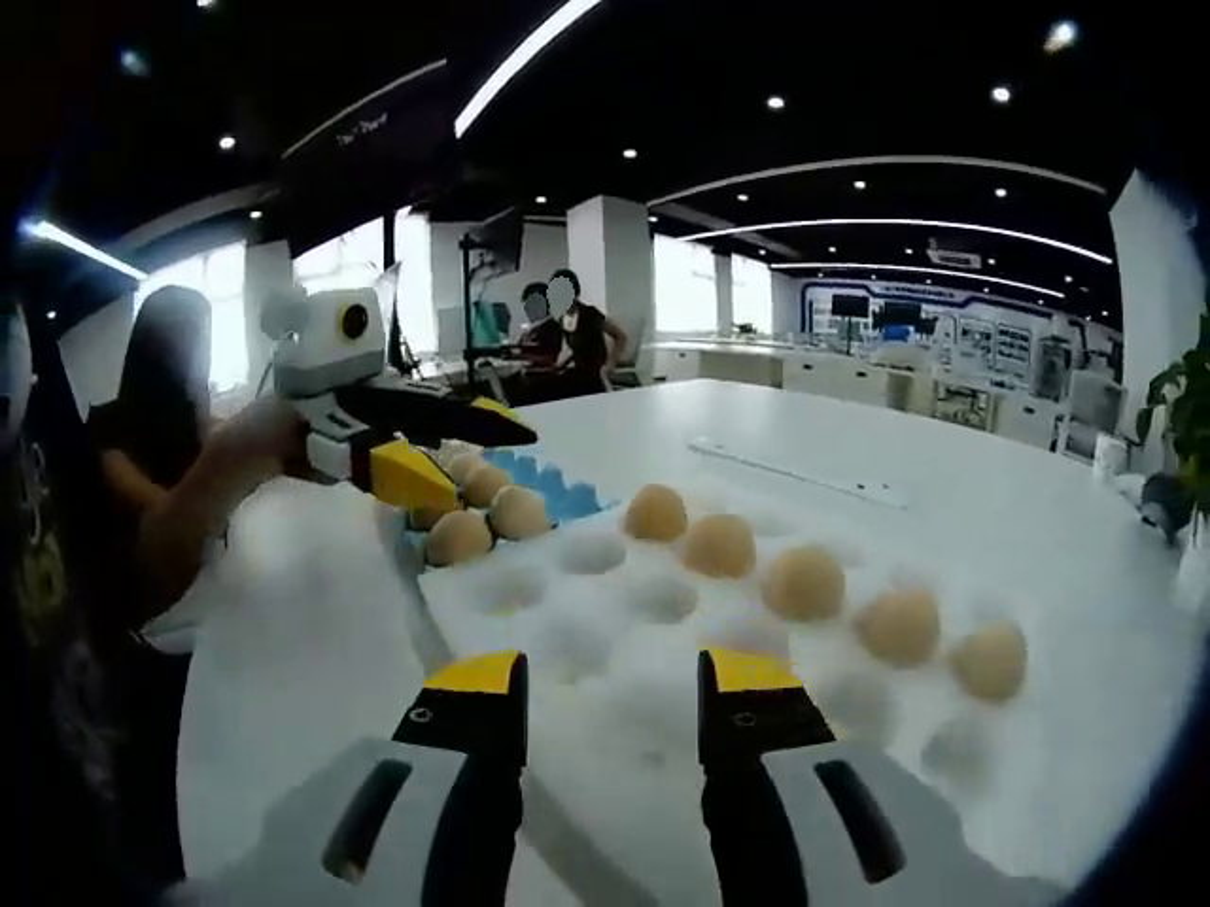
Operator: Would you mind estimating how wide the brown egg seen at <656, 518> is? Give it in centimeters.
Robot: 3.7
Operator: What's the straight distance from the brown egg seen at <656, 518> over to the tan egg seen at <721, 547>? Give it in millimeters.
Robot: 49
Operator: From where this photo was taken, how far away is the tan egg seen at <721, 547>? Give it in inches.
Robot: 7.9
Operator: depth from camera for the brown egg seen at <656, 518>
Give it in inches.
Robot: 9.3
